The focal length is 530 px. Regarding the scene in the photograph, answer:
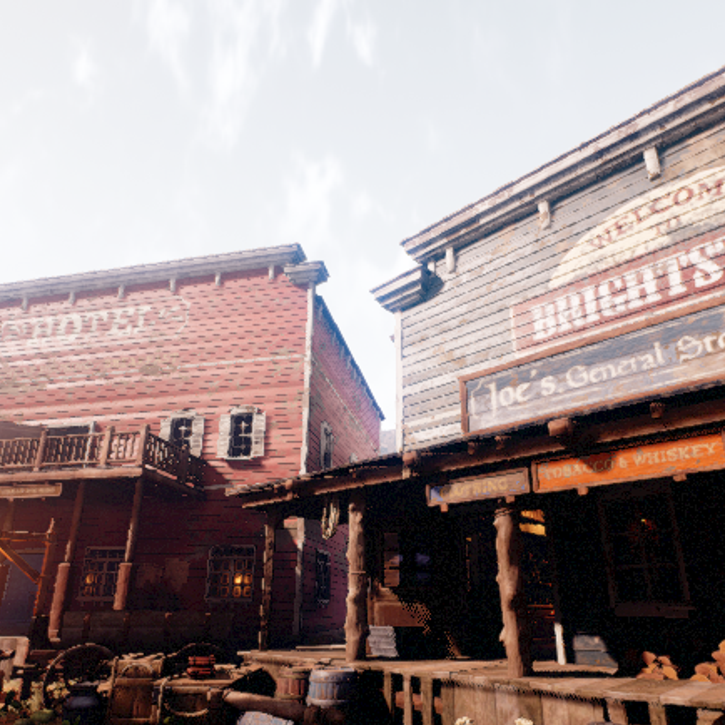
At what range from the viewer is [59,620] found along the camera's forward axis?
460 inches

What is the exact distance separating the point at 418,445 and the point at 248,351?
8767 mm

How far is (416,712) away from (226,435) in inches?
429

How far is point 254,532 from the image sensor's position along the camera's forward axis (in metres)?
14.5

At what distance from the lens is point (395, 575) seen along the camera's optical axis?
37.6 meters

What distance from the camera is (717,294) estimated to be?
7350 millimetres

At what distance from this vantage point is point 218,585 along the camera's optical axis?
14096 millimetres

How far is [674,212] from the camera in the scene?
8157mm

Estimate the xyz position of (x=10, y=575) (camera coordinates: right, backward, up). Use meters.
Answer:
(-15.79, -22.82, -9.59)

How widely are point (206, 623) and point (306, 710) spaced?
17.4ft

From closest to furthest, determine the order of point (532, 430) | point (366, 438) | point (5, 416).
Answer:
point (532, 430), point (5, 416), point (366, 438)

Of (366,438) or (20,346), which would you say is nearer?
(20,346)

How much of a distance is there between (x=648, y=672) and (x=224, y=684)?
506 cm

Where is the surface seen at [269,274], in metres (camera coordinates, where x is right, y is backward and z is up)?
(-3.07, -18.02, 2.78)

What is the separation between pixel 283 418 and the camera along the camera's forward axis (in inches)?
621

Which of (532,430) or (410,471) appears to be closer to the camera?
(532,430)

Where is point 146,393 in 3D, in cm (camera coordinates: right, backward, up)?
(-700, -1719, -107)

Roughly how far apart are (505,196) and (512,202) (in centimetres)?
17

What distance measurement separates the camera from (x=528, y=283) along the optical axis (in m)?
9.45

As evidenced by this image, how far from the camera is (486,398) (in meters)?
6.86

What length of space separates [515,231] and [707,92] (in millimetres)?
3196

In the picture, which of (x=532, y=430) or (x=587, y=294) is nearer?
(x=532, y=430)

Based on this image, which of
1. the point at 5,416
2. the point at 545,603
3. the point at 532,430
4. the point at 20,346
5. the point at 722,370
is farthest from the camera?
the point at 20,346
